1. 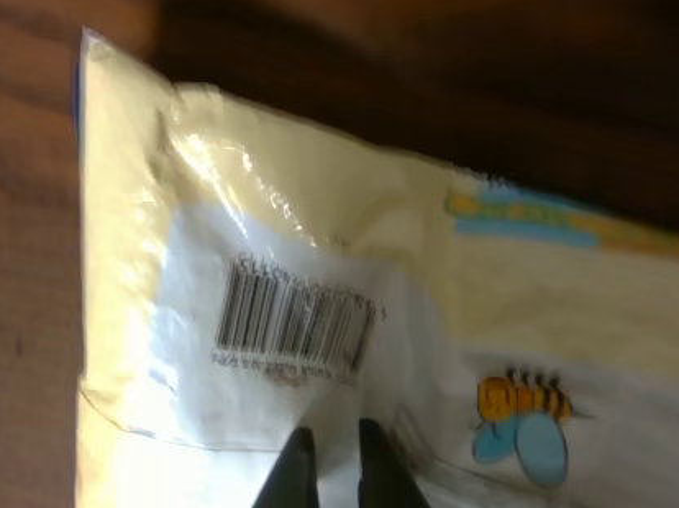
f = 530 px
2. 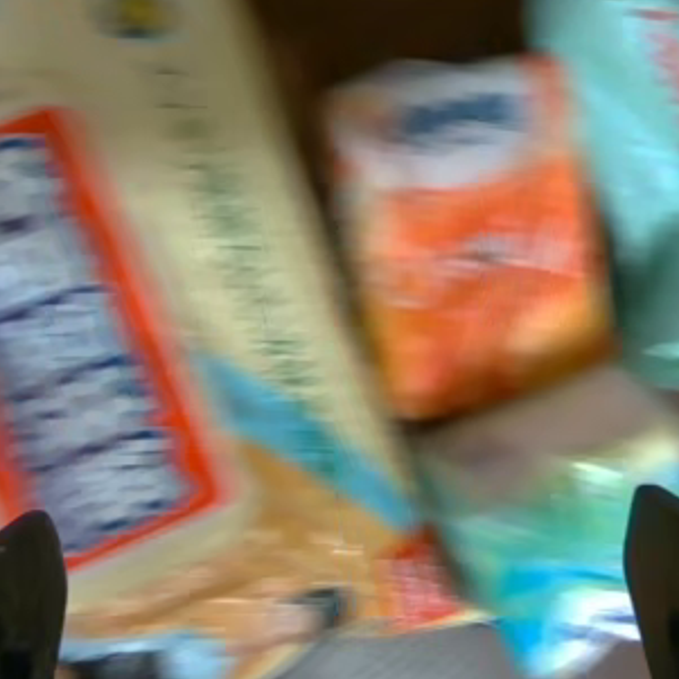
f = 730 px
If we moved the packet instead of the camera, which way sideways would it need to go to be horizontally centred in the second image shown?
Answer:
left
